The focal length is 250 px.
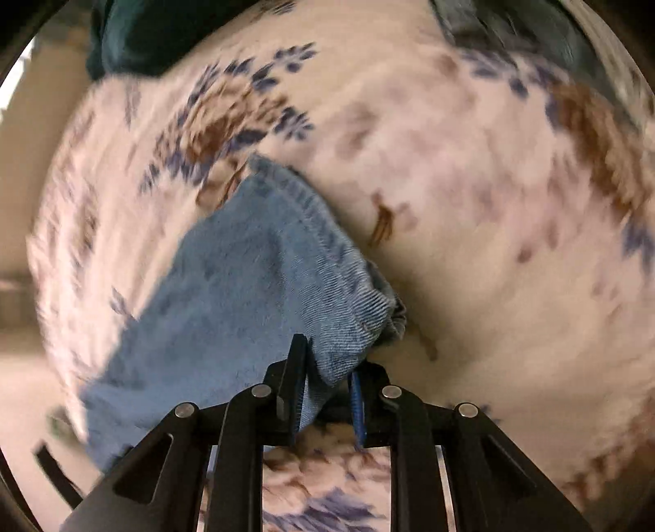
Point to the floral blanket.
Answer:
[471,204]

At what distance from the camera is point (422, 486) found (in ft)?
0.13

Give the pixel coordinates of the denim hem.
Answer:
[328,261]

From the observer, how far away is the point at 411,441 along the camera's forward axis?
2.08 inches

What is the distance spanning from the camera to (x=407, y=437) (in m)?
0.06

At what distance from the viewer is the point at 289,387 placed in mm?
77

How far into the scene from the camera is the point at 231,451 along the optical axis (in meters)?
0.05
